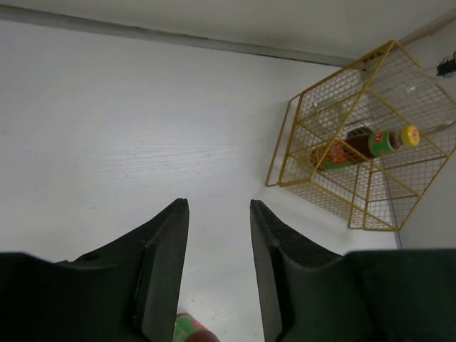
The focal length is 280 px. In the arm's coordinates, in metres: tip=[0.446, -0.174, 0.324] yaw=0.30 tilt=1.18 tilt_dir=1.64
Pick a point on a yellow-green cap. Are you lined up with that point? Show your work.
Yellow-green cap: pixel (409, 132)
Spot straight below the gripper: (126, 227)
Gap right in the image ~ 0.363 m
Gap up in the image ~ 0.139 m
Image right, in the arm's axes = (cos(yaw), sin(yaw)) = (cos(0.30), sin(0.30)) = (0.955, 0.296)
Image up, in the arm's axes = (-sin(yaw), cos(yaw)) = (-0.296, 0.955)
Move = gap right * image right + gap up * image up = 0.363 * (0.955, 0.296) + 0.139 * (-0.296, 0.955) = (0.306, 0.240) m
New position = tip + move = (0.446, -0.174) + (0.306, 0.240) = (0.752, 0.066) m
Distance to move = sqrt(0.306**2 + 0.240**2) = 0.389 m
Lined up (within 0.02 m)? 0.389 >= 0.02, so no
